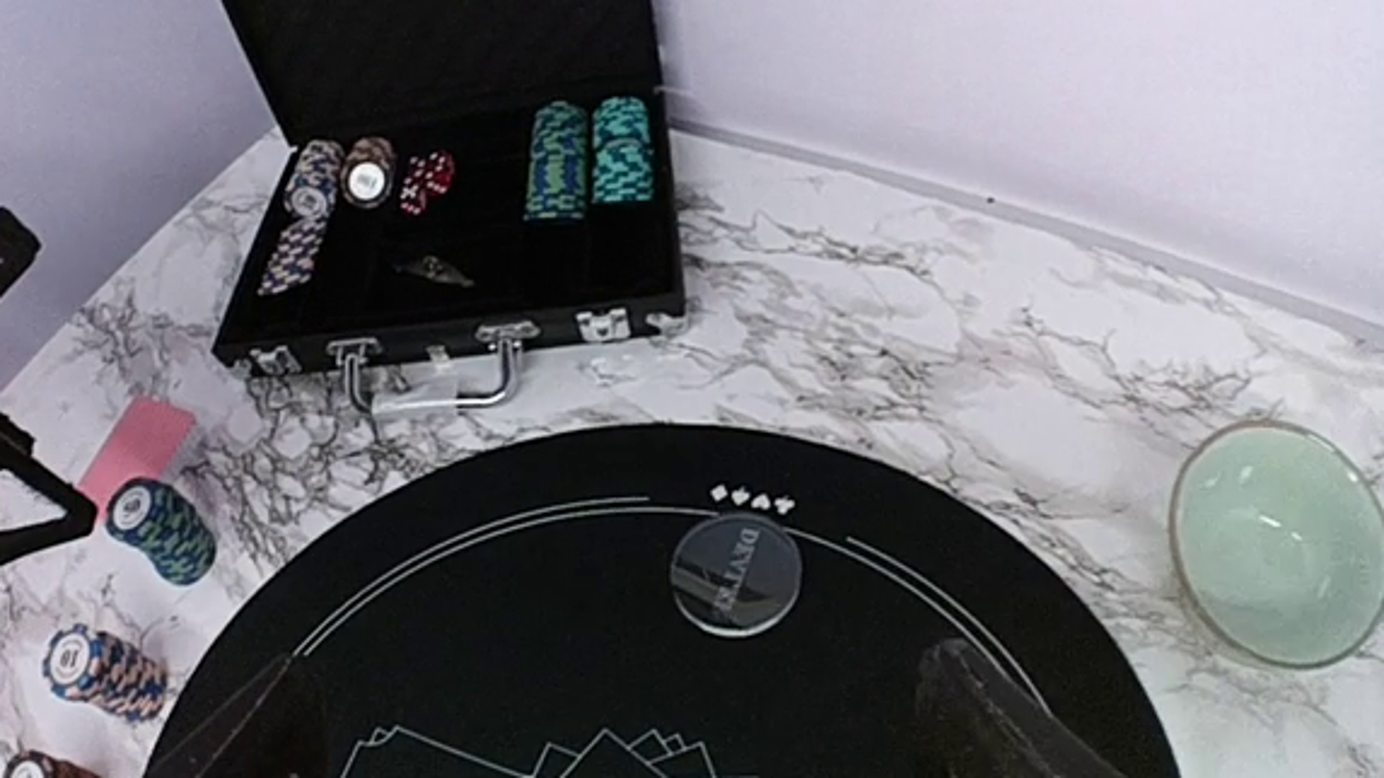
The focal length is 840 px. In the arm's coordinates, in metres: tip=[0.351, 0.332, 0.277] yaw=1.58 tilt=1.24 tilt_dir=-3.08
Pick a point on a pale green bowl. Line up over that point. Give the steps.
Pale green bowl: at (1281, 535)
Going straight down, the gripper lands: below the picture
Gap right in the picture ≈ 0.273 m
Gap up in the picture ≈ 0.090 m
Picture right, in the arm's axes = (cos(yaw), sin(yaw)) = (cos(1.58), sin(1.58)) = (-0.009, 1.000)
Picture up, in the arm's axes = (-sin(yaw), cos(yaw)) = (-1.000, -0.009)
Move = gap right × picture right + gap up × picture up = 0.273 × (-0.009, 1.000) + 0.090 × (-1.000, -0.009) = (-0.092, 0.272) m
Target = tip + move = (0.351, 0.332) + (-0.092, 0.272) = (0.259, 0.604) m
Distance to move = √((-0.092)² + 0.272²) = 0.287 m
Lined up before moving (within 0.02 m)? 0.287 ≥ 0.02, so no
